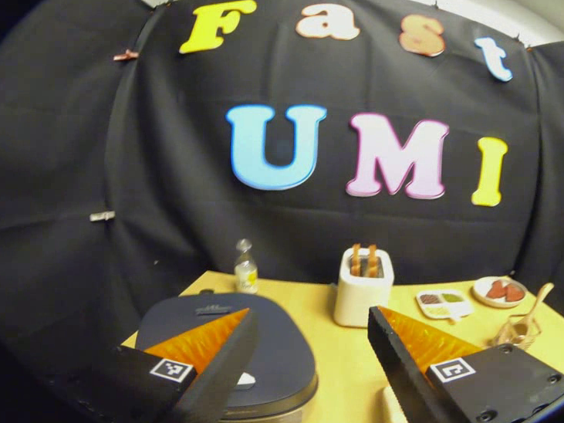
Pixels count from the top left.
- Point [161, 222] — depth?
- It's roughly 88.9 centimeters from the lens.
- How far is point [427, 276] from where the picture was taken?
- It's roughly 77.1 centimeters from the lens.
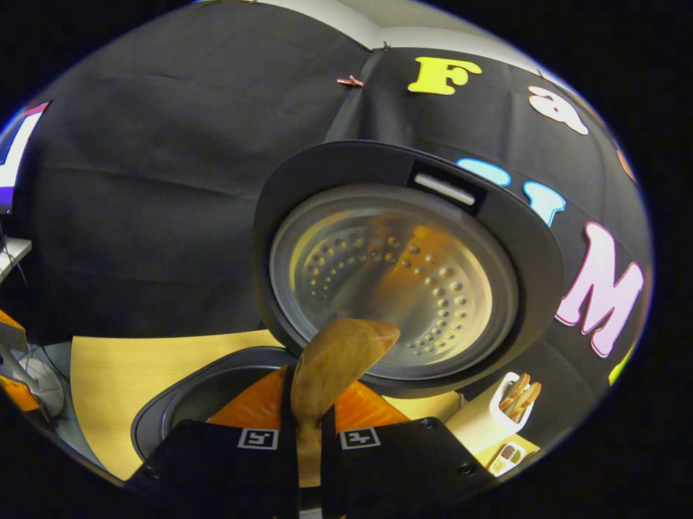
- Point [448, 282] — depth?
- It's roughly 13.5 centimeters from the lens.
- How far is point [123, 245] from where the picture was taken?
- It's roughly 48.3 centimeters from the lens.
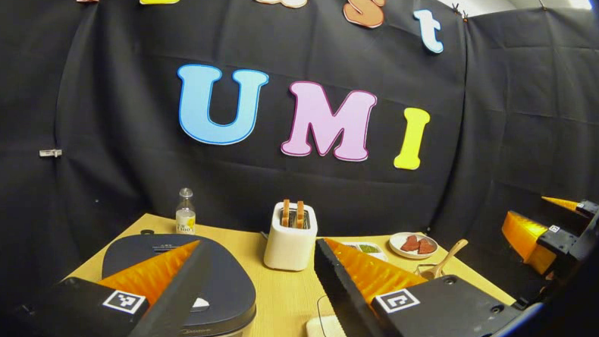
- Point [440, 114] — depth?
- It's roughly 97.4 centimeters from the lens.
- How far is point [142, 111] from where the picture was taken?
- It's roughly 72.8 centimeters from the lens.
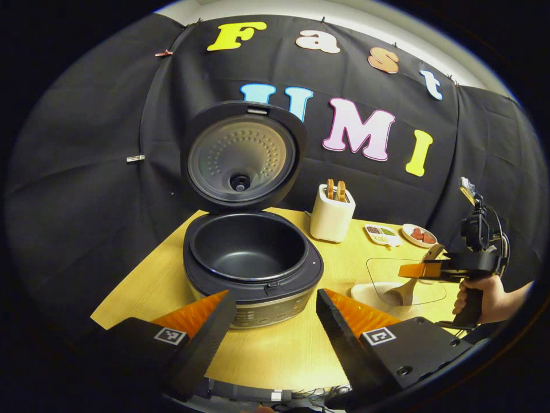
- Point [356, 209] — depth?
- It's roughly 87.8 centimeters from the lens.
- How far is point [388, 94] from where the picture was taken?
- It's roughly 62.5 centimeters from the lens.
